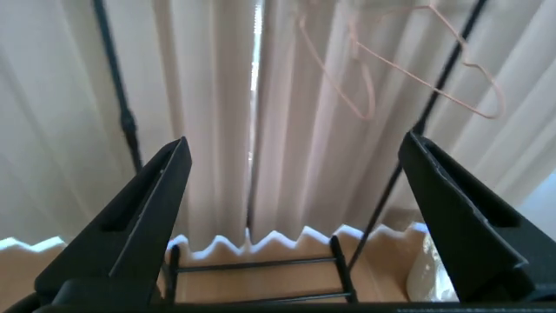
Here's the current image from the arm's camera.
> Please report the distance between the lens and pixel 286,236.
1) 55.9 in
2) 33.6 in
1
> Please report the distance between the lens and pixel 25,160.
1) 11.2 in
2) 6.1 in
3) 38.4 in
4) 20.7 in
3
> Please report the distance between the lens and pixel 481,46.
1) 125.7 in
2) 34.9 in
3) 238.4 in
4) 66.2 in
2
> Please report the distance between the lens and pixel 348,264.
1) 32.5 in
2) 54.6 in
2
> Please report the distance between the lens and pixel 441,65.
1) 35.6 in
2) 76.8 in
1
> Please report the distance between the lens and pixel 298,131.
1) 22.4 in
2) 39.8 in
2
